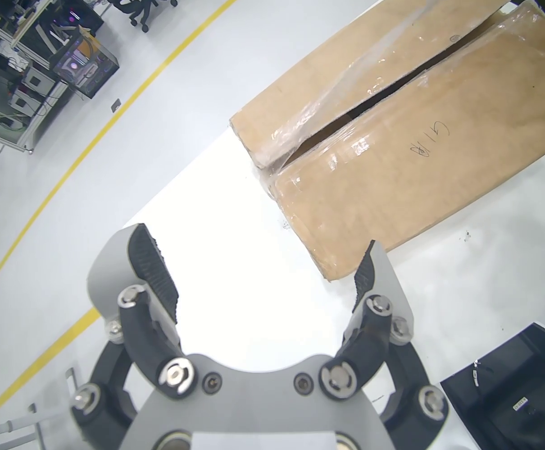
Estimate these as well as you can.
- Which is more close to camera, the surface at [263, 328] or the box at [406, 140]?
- the box at [406, 140]
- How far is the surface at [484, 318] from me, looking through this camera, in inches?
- 10.9 inches
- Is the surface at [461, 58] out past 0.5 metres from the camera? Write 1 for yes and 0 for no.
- 0
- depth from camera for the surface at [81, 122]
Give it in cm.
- 201.9 centimetres
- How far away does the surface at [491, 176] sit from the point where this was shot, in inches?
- 7.2 inches
